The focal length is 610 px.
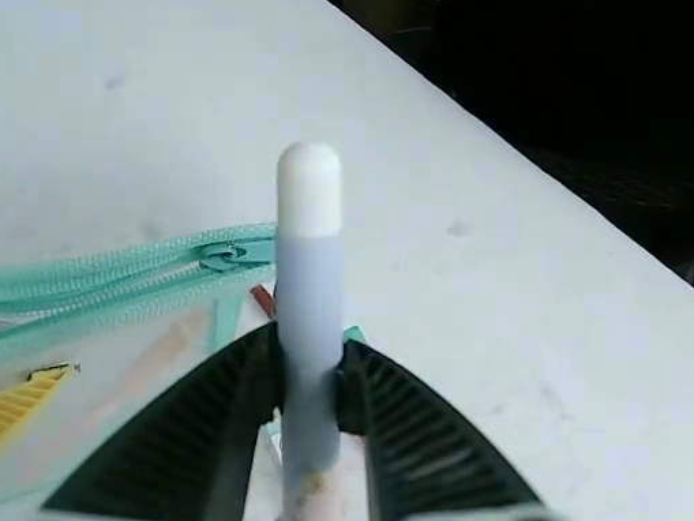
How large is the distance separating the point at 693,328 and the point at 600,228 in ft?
0.33

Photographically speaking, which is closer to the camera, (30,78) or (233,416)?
(233,416)

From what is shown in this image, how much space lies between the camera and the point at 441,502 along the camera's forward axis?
0.09m

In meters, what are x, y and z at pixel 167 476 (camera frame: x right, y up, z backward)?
(-0.026, -0.031, -0.087)

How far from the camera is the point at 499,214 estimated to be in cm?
47.2

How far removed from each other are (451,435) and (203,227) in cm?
33.3

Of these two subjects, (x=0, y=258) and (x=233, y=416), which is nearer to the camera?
(x=233, y=416)

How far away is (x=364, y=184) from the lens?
45.4cm

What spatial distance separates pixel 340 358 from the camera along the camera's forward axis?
0.14m

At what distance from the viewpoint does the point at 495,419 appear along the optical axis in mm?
406

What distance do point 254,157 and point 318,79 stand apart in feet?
0.30

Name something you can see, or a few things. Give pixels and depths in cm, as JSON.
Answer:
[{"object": "white-capped pen", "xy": [310, 265], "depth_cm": 12.6}]

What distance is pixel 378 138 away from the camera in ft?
1.55

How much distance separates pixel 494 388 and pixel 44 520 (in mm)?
370

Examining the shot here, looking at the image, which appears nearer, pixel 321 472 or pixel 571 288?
pixel 321 472

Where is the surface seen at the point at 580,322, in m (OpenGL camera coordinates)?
(0.169, -0.045, -0.451)

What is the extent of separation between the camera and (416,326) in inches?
16.52

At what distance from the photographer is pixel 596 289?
465 mm
